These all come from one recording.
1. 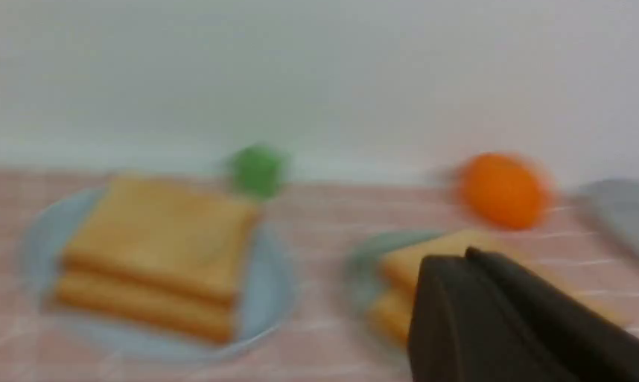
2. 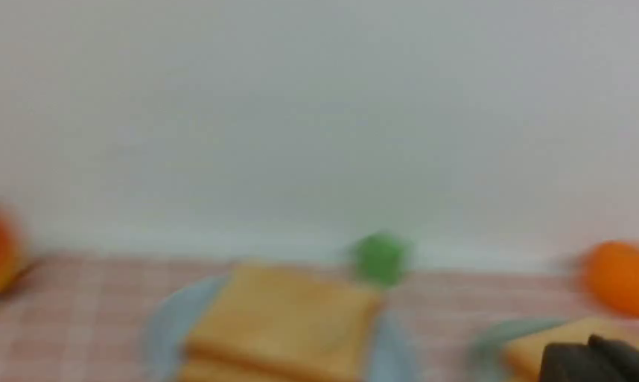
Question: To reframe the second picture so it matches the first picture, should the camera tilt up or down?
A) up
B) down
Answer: B) down

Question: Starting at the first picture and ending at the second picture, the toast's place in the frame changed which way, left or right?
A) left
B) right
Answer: B) right

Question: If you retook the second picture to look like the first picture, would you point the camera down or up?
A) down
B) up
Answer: A) down

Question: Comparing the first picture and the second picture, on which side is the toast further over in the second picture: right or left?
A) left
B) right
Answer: B) right

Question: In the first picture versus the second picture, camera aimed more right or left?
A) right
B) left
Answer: A) right

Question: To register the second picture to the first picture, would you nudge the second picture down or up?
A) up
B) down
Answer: A) up

